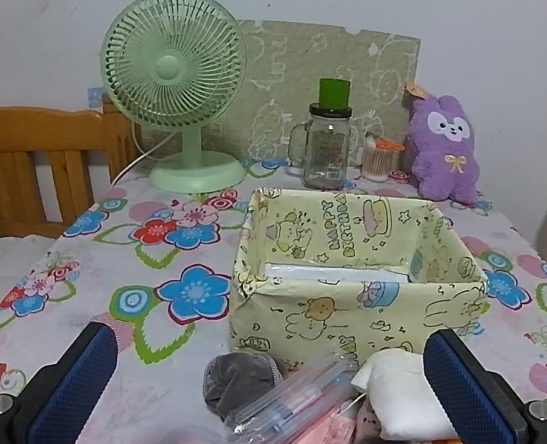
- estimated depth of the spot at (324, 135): 0.591 metres
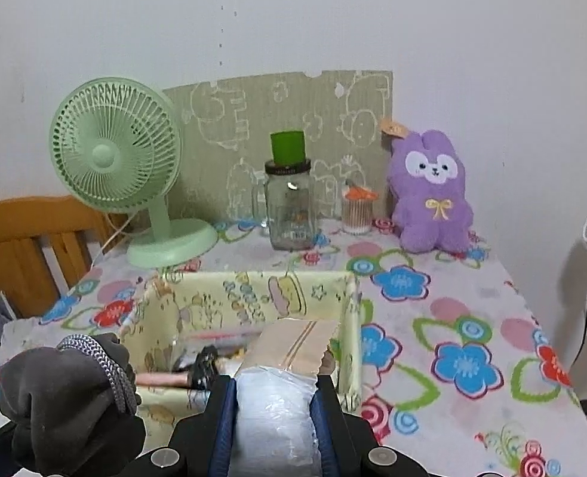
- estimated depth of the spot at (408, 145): 0.591 metres
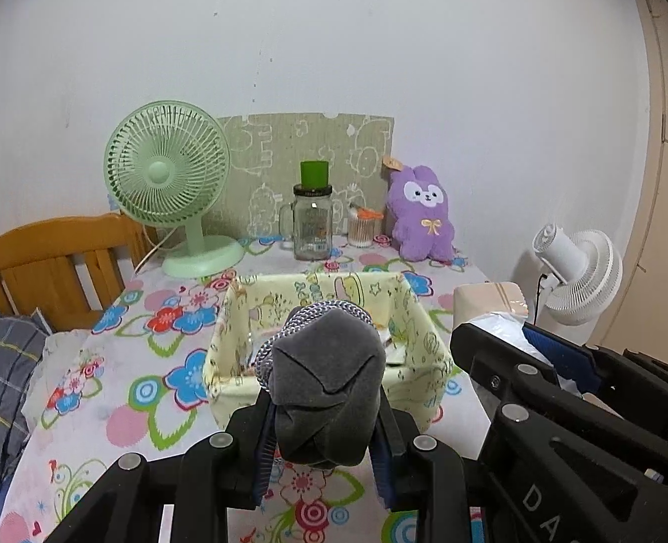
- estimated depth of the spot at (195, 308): 0.438 metres
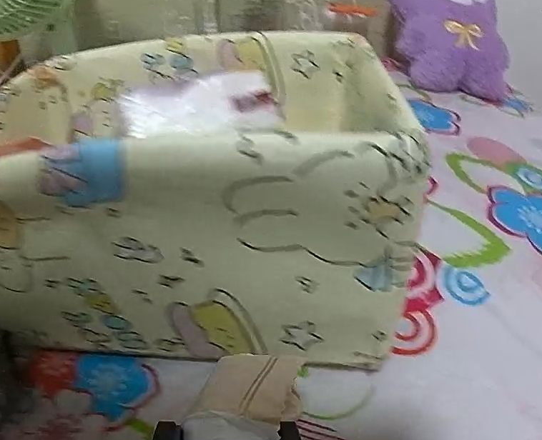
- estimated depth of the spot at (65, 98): 0.249 metres
